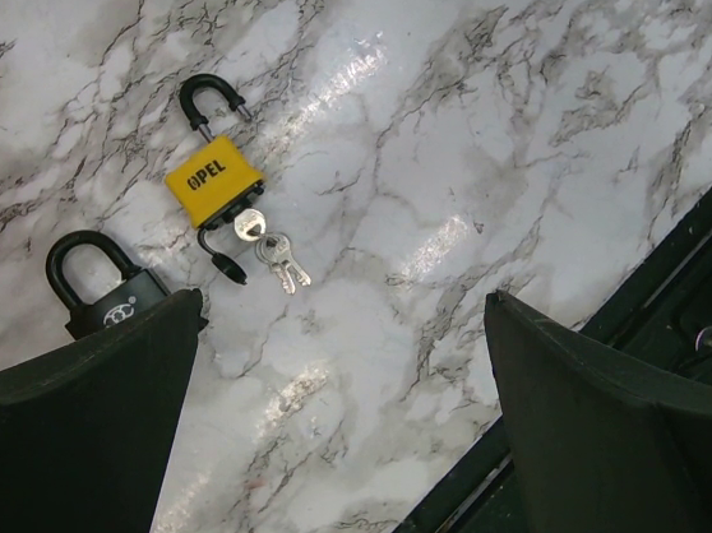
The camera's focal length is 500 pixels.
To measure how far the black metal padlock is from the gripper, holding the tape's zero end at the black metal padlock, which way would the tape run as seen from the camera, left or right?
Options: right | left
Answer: right
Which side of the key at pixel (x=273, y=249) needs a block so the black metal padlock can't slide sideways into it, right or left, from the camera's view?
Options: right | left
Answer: left
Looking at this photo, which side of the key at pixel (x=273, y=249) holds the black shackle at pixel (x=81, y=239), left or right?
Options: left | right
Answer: left
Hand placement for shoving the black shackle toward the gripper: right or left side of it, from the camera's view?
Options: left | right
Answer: left
